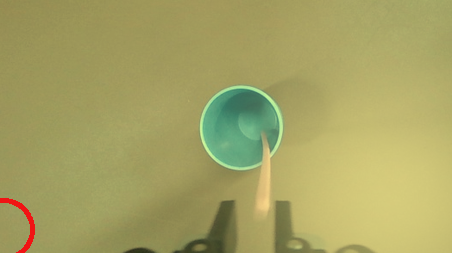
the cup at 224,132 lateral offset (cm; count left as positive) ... +4.5
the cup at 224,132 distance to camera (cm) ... 37.0
